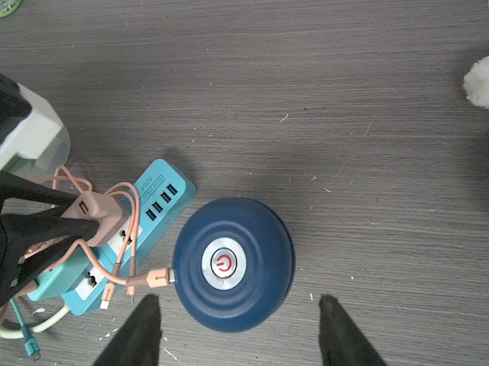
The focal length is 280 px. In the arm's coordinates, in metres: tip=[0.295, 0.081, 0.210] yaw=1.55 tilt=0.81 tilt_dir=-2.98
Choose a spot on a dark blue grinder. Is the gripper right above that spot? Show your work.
Dark blue grinder: at (234, 264)
Spot straight below the gripper: (278, 283)
Offset right in the picture ≈ -0.028 m
Offset up in the picture ≈ 0.010 m
Picture right, in the arm's axes = (cos(yaw), sin(yaw)) = (cos(1.55), sin(1.55)) = (0.021, 1.000)
Picture up, in the arm's axes = (-sin(yaw), cos(yaw)) = (-1.000, 0.021)
Move = offset right * picture right + offset up * picture up = -0.028 * (0.021, 1.000) + 0.010 * (-1.000, 0.021) = (-0.011, -0.028) m
New position = tip + move = (0.295, 0.081) + (-0.011, -0.028) = (0.284, 0.053) m
Length of the move = sqrt((-0.011)^2 + (-0.028)^2) = 0.030 m
Lined up (within 0.02 m)? 0.030 >= 0.02, so no
